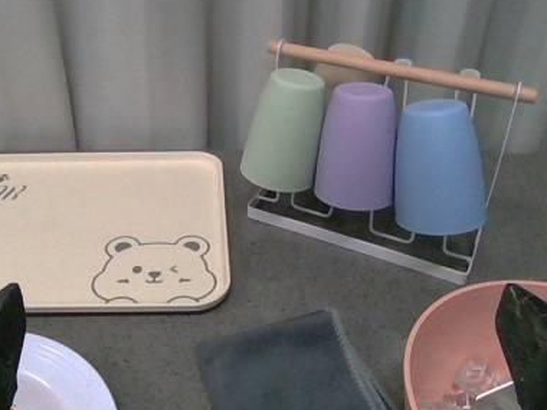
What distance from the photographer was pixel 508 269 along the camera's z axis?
600mm

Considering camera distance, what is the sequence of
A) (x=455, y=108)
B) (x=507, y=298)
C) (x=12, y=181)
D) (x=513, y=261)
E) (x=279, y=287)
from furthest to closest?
1. (x=12, y=181)
2. (x=513, y=261)
3. (x=279, y=287)
4. (x=455, y=108)
5. (x=507, y=298)

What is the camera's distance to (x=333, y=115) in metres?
0.545

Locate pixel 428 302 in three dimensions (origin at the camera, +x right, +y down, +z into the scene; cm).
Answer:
(13.9, 8.8, 54.9)

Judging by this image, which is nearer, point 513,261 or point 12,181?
point 513,261

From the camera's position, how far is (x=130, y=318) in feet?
1.653

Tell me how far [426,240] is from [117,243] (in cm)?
31.9

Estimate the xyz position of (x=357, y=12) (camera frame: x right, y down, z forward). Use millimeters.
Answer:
(101, -233, 695)

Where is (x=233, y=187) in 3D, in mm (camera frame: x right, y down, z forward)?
(-49, -21, 695)

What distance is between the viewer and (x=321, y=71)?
592 mm

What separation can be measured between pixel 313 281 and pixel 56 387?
25.5cm

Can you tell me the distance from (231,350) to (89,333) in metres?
0.124

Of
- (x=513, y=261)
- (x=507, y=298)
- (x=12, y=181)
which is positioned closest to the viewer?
(x=507, y=298)

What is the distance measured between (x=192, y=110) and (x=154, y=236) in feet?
0.704

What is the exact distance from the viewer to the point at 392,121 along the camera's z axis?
0.535m

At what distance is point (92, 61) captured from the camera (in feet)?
2.236

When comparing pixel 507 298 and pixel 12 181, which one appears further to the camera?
pixel 12 181

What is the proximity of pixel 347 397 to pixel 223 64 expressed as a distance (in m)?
0.447

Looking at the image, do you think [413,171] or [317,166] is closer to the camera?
[413,171]

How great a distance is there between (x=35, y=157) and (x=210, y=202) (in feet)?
0.820

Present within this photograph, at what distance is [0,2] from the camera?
616 millimetres

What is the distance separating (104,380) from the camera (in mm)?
446

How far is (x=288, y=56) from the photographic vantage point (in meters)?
0.623
